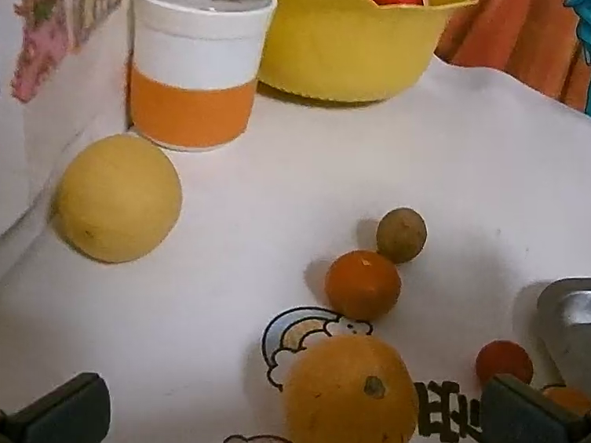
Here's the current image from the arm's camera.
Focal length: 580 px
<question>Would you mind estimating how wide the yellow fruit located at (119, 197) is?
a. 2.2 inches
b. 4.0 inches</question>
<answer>a</answer>
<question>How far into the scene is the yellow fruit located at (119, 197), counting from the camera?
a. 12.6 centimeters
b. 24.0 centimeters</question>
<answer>b</answer>
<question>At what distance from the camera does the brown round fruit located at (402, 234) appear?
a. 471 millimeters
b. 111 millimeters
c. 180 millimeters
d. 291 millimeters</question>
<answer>d</answer>
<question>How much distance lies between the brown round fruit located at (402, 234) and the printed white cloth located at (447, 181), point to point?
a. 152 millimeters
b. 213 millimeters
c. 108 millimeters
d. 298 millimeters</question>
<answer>c</answer>
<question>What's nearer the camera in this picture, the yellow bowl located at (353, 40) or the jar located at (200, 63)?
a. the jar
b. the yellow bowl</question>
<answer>a</answer>
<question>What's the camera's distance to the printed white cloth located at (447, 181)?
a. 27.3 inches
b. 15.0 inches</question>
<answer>b</answer>
